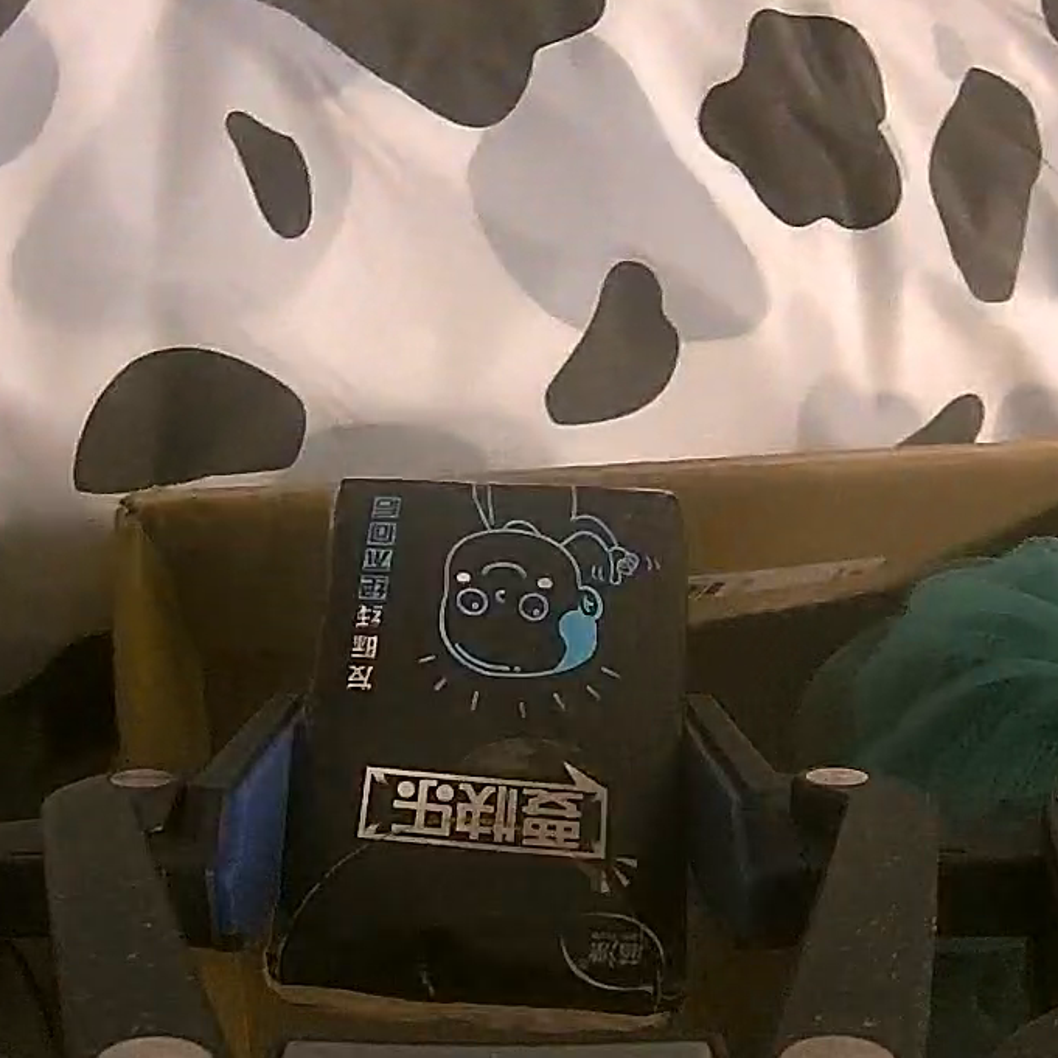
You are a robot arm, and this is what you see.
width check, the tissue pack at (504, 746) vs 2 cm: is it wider Yes.
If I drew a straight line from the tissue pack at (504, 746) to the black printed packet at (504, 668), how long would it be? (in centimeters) 1.0 cm.
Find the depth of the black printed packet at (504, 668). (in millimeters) 141 mm.
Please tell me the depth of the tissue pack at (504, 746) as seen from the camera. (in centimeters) 13.6 cm.
